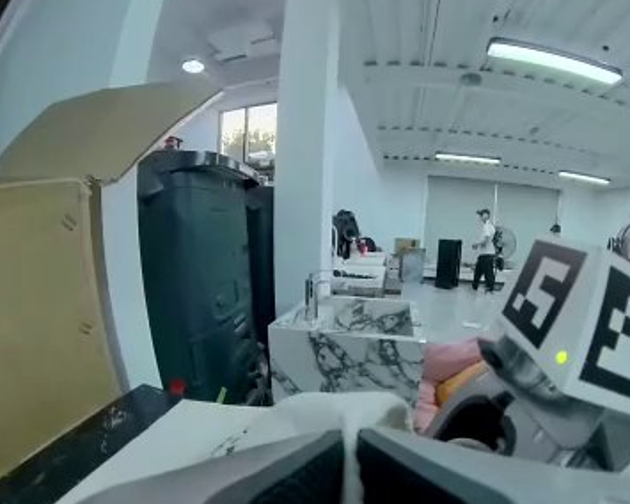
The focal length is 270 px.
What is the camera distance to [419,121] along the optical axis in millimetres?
3580

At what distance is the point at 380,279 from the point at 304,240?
2.195ft

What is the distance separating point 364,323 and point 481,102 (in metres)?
3.250

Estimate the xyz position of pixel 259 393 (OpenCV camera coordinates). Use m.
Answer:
(-0.245, 0.591, 1.031)

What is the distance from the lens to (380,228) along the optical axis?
5.033 metres

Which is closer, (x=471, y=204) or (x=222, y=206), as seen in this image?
(x=222, y=206)

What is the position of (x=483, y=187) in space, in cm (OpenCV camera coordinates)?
(310.0, -130.5, 445.8)

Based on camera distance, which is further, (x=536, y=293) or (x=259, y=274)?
(x=259, y=274)

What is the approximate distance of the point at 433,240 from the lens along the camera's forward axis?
4835 millimetres

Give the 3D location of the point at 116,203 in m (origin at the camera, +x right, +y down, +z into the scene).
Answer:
(-0.422, -0.115, 0.514)

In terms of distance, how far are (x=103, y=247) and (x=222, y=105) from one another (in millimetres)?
5949

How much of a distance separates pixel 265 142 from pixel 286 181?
4.315 meters

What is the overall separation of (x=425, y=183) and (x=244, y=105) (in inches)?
152.13

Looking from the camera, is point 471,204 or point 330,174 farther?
point 471,204

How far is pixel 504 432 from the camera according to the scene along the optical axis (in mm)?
108

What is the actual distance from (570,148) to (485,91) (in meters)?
2.375

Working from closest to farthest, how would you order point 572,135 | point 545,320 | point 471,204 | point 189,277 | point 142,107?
1. point 545,320
2. point 142,107
3. point 189,277
4. point 572,135
5. point 471,204

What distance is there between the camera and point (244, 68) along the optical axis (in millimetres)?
4476

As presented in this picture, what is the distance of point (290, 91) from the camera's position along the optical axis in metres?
1.198

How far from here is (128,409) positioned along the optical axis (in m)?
0.282

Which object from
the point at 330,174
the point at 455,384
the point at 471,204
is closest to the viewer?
the point at 455,384

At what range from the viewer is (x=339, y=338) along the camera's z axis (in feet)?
2.270

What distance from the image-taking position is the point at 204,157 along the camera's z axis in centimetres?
79.5
